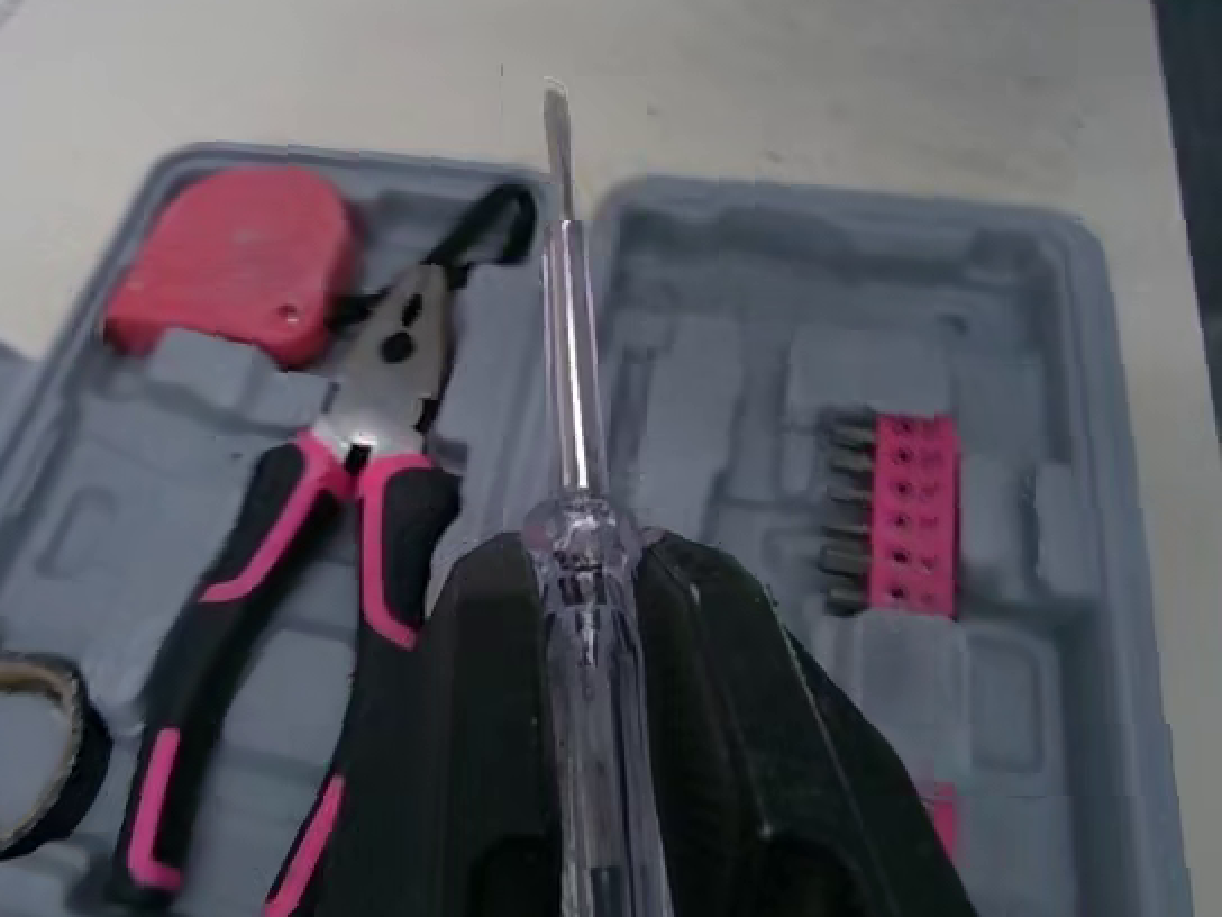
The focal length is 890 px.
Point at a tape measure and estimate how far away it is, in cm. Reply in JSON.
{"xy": [236, 259], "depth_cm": 22.6}
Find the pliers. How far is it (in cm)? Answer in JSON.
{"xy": [376, 551], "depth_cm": 18.4}
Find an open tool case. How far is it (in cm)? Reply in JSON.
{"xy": [728, 385], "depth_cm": 19.7}
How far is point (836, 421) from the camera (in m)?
0.194
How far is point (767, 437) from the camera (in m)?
0.195
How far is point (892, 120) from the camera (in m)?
0.260
